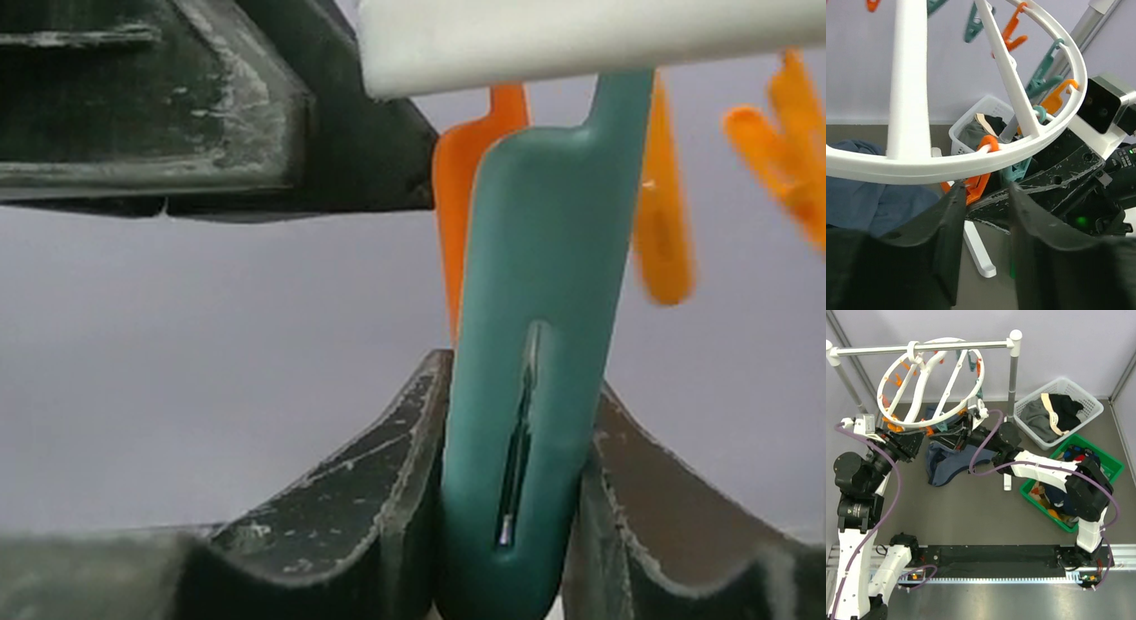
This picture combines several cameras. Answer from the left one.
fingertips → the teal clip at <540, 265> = 59 millimetres
